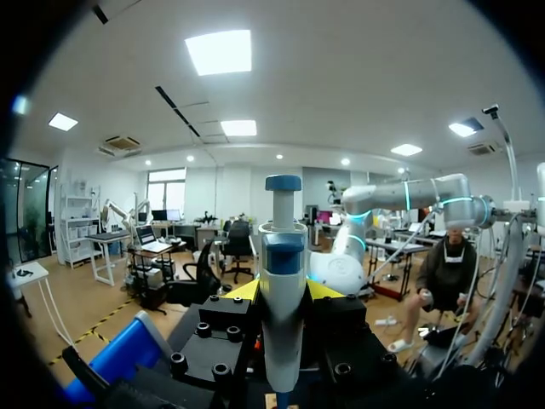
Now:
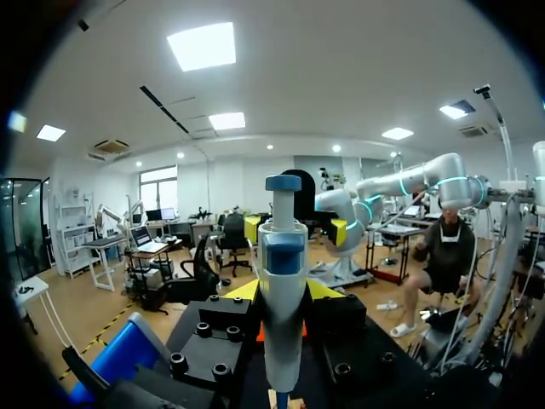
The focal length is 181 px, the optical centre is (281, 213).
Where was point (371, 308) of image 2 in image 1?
[370, 322]
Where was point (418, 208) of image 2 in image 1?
[423, 225]
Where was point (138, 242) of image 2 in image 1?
[142, 240]
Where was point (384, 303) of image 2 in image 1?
[383, 319]
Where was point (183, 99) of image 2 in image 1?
[197, 102]
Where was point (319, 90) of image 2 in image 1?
[332, 103]
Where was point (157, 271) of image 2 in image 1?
[159, 271]
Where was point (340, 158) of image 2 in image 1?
[348, 171]
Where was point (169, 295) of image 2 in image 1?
[169, 295]
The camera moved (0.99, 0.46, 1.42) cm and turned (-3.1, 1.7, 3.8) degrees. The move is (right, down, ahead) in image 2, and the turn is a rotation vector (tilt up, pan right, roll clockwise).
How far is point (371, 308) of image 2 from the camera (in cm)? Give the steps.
In image 1: (370, 322)
Lens distortion: too large to triangulate
Estimated depth ≈ 159.0 cm
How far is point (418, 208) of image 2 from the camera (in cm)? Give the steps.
In image 1: (423, 225)
Lens distortion: too large to triangulate
Estimated depth ≈ 289.4 cm
